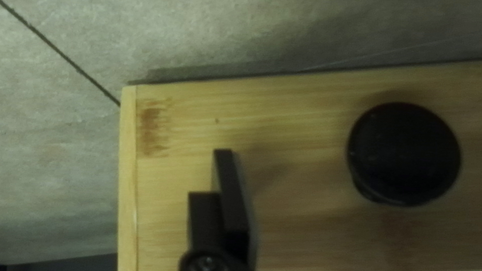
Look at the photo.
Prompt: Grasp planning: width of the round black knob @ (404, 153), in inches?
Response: About 1.3 in.

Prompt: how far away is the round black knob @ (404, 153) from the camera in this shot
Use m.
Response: About 0.162 m.

